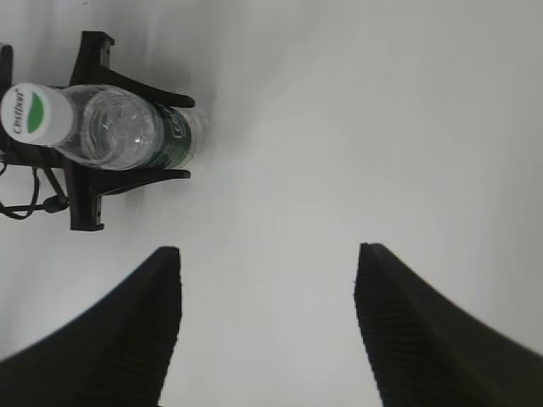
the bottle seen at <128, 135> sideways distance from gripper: 8.0 centimetres to the left
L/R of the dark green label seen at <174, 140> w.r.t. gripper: left
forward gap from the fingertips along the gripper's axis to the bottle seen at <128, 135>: 13.9 centimetres
